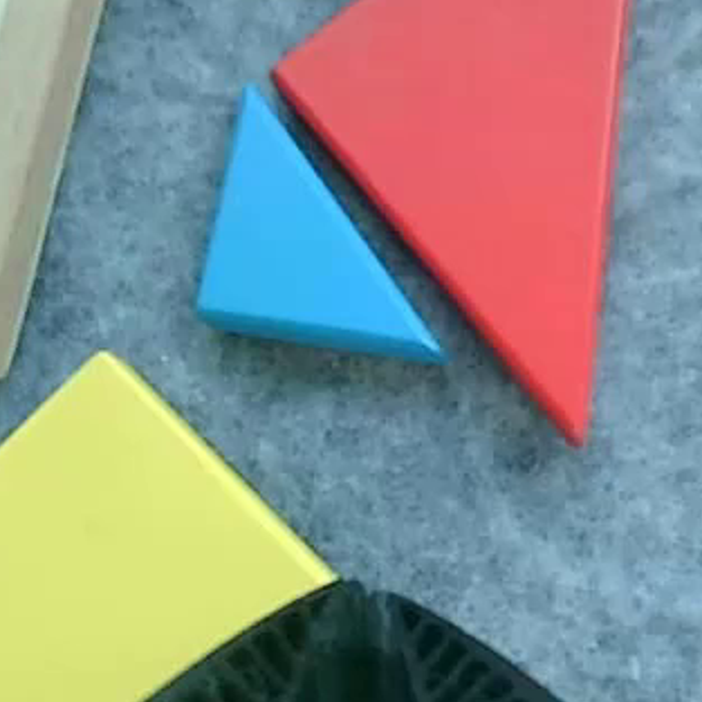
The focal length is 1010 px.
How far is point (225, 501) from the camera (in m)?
0.131
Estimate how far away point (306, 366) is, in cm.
14.3
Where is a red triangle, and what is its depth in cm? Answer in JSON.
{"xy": [460, 88], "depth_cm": 13.8}
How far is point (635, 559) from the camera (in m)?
0.138
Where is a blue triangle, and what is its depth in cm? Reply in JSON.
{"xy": [292, 272], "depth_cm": 13.6}
